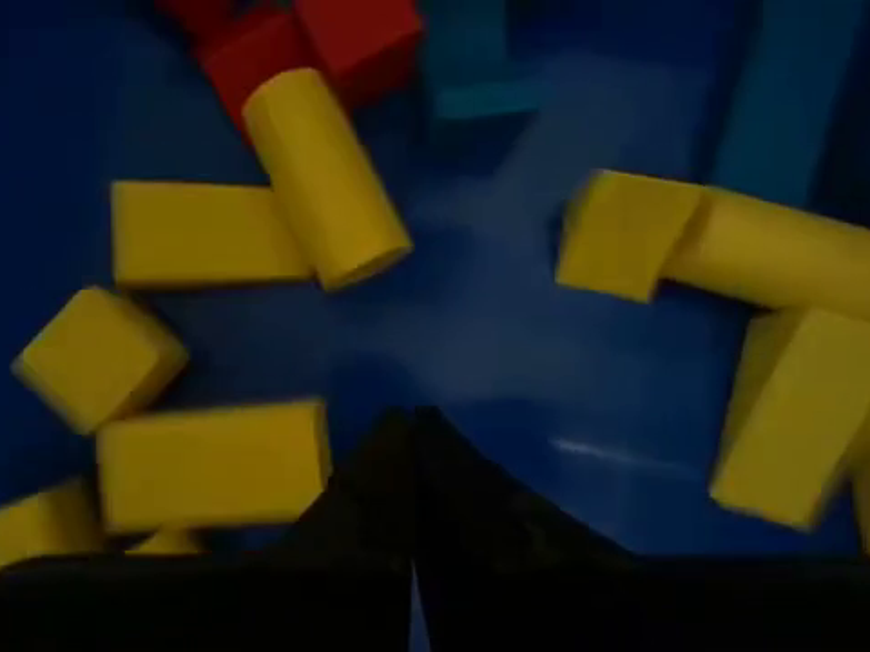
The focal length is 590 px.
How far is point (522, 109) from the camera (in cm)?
17.1
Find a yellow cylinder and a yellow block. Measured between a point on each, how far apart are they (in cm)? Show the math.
Yellow cylinder: at (769, 254), depth ≈ 16.1 cm
Yellow block: at (350, 234), depth ≈ 16.0 cm
Difference across the image ≈ 11.6 cm
Depth difference = 16.1 - 16.0 = 0.1 cm
Distance = √(difference across the image² + depth difference²) = √(11.6² + 0.1²) = 11.6 cm
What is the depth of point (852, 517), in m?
0.174
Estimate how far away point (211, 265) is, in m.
0.173
